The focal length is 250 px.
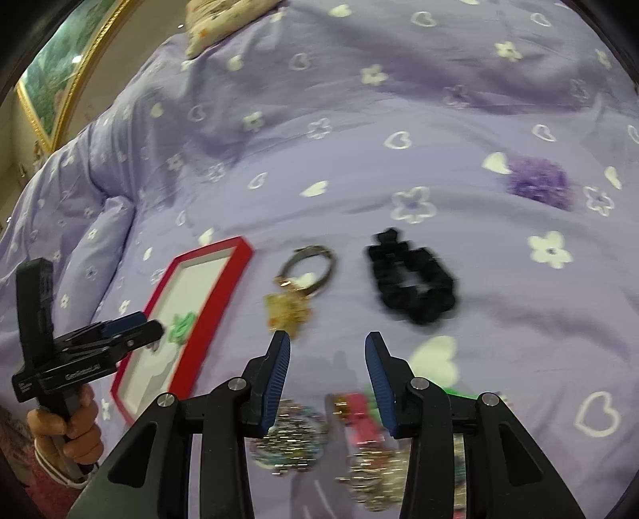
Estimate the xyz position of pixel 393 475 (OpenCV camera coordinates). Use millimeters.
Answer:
(40, 118, 104)

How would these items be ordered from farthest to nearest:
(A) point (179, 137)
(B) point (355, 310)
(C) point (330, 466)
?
(A) point (179, 137) → (B) point (355, 310) → (C) point (330, 466)

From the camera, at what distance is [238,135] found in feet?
1.38

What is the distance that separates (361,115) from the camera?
0.34 m

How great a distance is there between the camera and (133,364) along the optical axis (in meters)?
0.30

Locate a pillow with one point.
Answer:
[223,20]

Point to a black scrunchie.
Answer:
(413,282)

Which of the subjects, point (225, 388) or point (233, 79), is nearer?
point (225, 388)

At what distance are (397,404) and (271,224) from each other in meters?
0.29

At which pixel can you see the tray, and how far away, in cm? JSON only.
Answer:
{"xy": [208, 319], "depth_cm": 24.9}

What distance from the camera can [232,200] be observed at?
417 millimetres

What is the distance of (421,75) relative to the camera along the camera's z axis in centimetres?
27.0

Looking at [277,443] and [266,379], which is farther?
[277,443]

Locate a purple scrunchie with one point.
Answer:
(539, 182)

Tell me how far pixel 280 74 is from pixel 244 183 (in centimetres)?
23.2

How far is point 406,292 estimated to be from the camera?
6.52 inches

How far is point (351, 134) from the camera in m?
0.35

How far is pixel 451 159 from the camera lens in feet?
0.83

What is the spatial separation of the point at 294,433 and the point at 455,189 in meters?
0.26

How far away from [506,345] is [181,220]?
1.989 ft

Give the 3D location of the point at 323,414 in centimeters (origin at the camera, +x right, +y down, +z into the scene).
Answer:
(-0.1, 10.2, 15.9)

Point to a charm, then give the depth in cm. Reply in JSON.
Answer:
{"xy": [298, 288], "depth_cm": 22.6}
